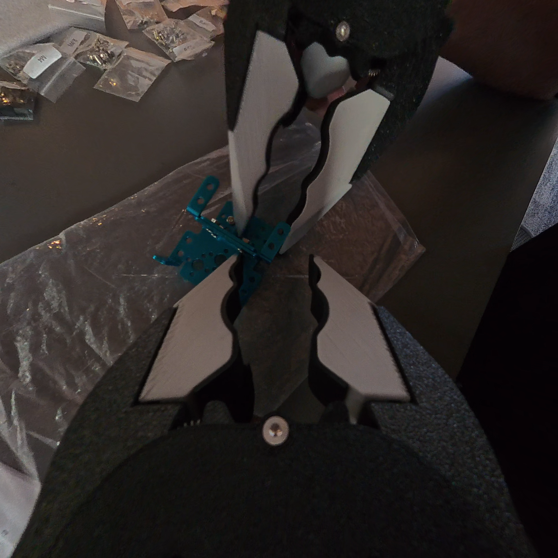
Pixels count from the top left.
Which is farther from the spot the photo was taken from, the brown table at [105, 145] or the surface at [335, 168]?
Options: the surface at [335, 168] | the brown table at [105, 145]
the brown table at [105, 145]

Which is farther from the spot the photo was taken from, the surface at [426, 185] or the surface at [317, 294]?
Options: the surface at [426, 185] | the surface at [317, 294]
the surface at [426, 185]

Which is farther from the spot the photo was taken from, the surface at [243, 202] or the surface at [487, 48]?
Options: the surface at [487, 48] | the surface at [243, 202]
the surface at [487, 48]

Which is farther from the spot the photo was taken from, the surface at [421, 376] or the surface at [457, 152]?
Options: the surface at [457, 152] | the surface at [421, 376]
the surface at [457, 152]

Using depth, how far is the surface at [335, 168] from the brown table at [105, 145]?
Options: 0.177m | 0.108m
0.177m

